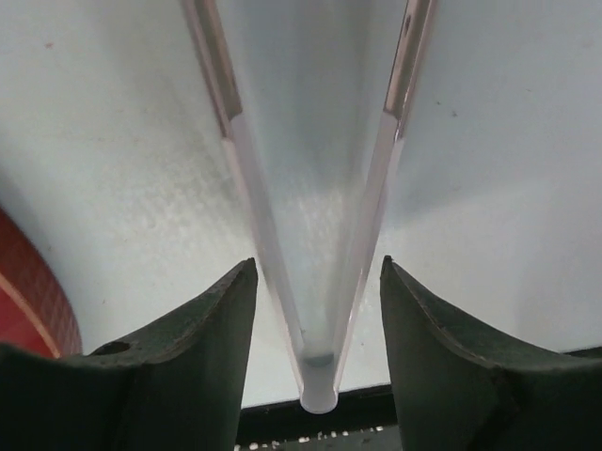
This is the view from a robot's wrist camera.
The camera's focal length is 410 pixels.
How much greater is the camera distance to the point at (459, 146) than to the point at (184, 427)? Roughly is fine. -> 7 centimetres
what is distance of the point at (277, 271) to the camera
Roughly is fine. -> 17 centimetres
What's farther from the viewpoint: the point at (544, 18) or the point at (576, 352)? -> The point at (576, 352)
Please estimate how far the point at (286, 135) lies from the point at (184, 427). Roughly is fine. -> 9 centimetres
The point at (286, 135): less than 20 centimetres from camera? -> Yep
